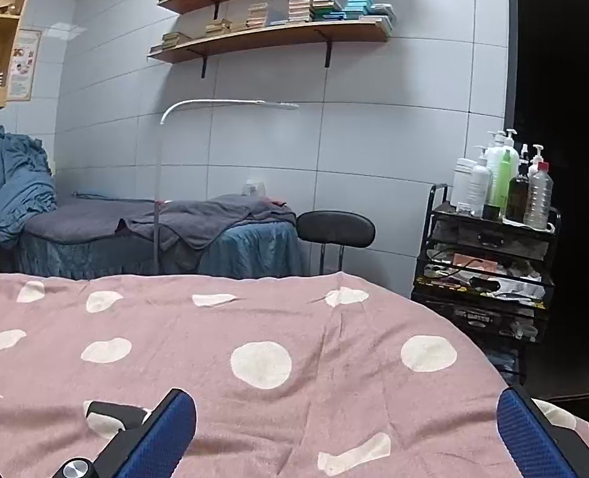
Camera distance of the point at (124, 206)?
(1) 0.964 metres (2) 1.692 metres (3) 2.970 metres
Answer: 2
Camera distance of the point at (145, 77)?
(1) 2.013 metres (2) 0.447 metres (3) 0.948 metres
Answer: 1
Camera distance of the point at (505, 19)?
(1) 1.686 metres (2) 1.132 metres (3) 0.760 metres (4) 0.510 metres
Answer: 2
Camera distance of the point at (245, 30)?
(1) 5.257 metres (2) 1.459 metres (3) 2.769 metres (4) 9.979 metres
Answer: 2
